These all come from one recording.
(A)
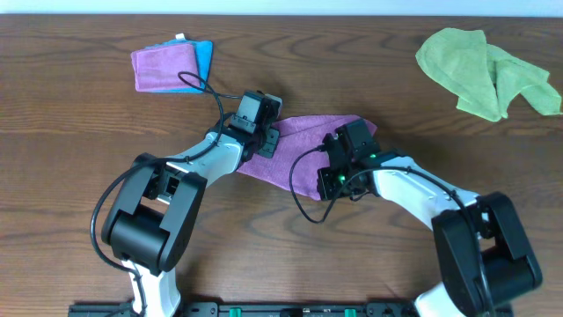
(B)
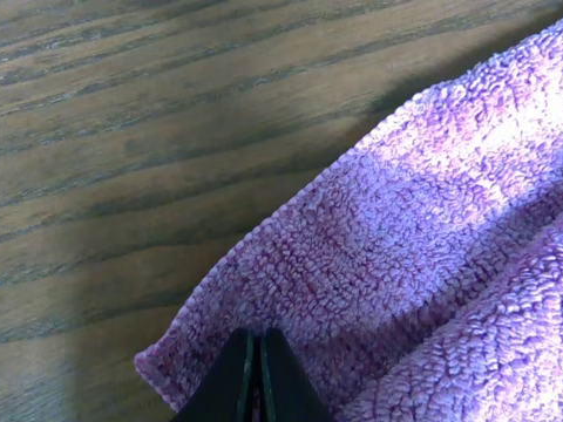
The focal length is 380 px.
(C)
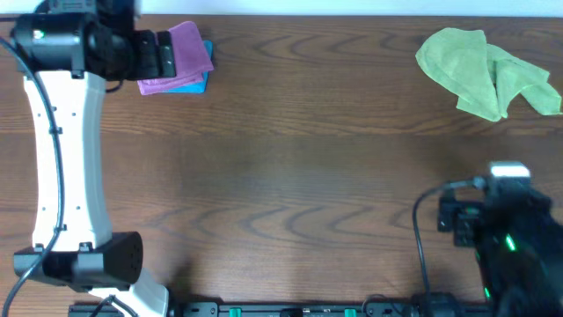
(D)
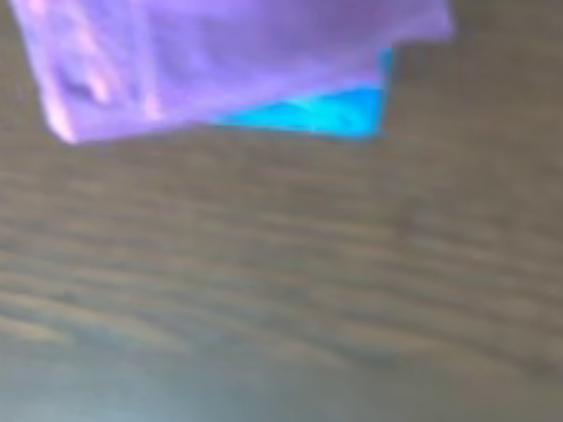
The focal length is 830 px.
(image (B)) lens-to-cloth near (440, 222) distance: 0.099 meters
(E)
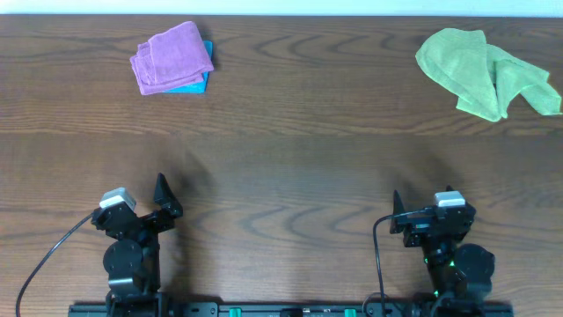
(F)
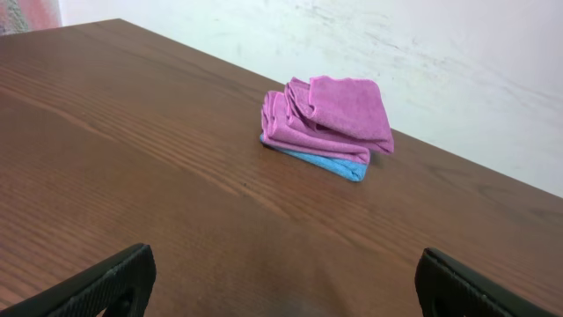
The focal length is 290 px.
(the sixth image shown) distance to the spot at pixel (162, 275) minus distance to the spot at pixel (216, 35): -0.395 meters
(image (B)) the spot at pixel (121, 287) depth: 0.096 meters
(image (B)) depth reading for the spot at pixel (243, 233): 0.101 meters
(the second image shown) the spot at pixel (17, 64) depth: 0.099 meters
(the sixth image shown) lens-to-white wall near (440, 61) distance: 0.536 meters
